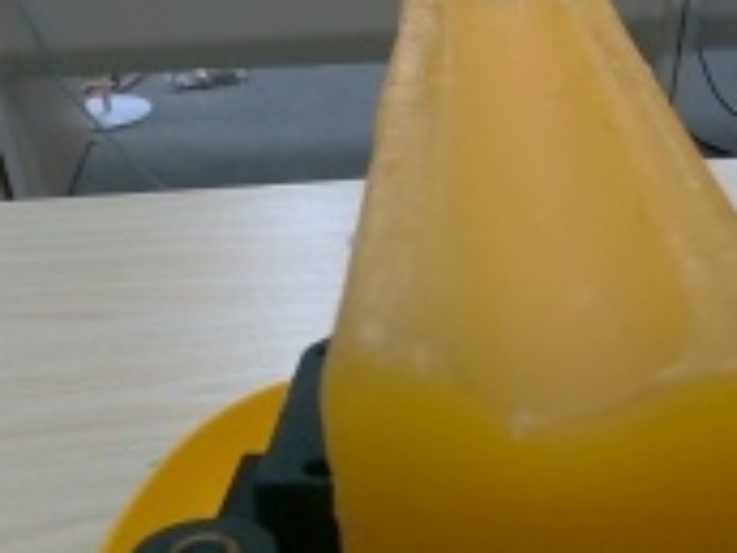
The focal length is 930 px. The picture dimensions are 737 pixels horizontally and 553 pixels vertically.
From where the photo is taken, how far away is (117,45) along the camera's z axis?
1.735m

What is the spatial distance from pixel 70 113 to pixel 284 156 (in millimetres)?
467

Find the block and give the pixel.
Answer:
(584, 529)

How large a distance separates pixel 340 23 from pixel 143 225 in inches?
52.56

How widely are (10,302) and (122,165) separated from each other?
6.047 ft

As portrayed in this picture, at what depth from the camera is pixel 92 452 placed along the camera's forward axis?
0.310 metres

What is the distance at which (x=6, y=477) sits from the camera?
0.985 feet

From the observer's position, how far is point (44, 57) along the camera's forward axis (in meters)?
1.745

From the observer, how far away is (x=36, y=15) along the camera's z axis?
1.708m

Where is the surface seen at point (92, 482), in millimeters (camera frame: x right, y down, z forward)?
(-86, 65, 297)

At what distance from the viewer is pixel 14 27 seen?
1715mm

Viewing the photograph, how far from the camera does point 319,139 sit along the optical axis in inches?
90.49

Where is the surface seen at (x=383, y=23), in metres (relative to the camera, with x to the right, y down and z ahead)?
(0.032, -0.454, 1.715)

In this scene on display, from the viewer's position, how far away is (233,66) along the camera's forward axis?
5.756 feet
